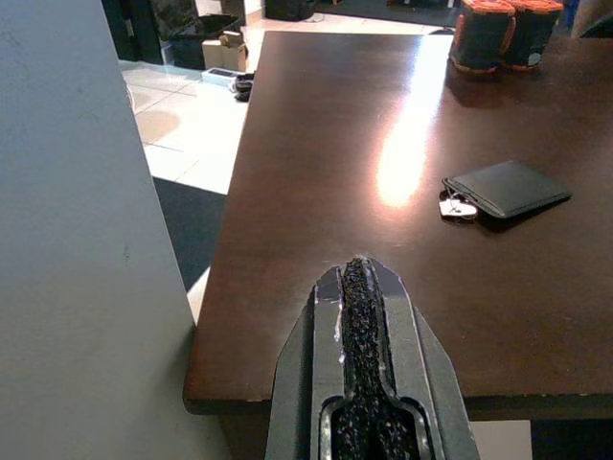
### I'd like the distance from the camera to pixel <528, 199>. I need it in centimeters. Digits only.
31.8

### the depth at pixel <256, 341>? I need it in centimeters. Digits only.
22.2

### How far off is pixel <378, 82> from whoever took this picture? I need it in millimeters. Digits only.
533

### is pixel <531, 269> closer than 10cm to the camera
No.

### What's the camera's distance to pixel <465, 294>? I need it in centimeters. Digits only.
25.5

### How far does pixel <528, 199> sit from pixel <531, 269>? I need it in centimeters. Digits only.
7.8

